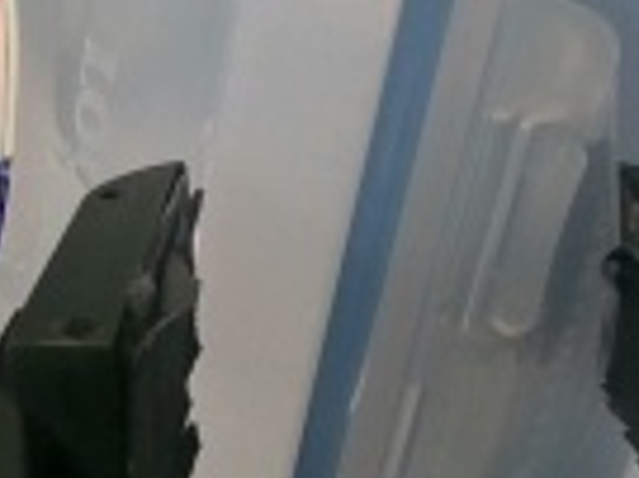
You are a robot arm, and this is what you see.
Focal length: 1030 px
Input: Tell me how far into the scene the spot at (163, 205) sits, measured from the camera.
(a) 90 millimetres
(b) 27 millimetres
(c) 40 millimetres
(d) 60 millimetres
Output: (a) 90 millimetres
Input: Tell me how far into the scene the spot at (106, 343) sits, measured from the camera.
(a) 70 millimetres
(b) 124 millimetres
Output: (a) 70 millimetres
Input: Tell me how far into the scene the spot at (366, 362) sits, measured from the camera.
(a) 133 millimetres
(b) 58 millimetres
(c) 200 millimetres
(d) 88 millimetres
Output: (d) 88 millimetres
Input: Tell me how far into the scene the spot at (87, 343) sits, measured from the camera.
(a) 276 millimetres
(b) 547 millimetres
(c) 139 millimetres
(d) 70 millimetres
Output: (d) 70 millimetres
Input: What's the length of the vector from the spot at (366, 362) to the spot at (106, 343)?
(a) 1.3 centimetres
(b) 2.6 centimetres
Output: (b) 2.6 centimetres
